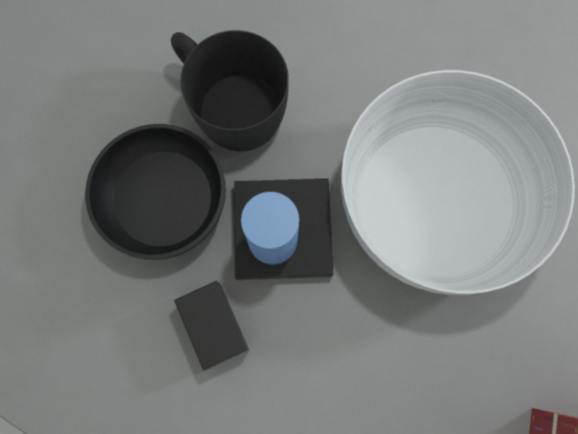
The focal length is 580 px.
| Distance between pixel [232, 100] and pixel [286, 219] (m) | 0.141 |
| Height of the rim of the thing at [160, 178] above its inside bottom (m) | 0.023 |
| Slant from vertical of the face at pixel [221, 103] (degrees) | 90 |
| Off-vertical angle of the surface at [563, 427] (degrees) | 0 |
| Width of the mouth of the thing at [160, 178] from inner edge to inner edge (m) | 0.092 |
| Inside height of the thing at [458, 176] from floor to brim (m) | 0.059 |
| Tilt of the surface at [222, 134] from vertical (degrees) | 1 |
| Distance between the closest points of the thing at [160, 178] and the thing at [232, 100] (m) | 0.005 |
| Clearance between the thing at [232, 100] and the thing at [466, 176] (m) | 0.050 |
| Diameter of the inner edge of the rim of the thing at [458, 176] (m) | 0.147 |
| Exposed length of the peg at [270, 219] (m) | 0.067 |
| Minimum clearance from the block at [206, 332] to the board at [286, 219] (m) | 0.012 |
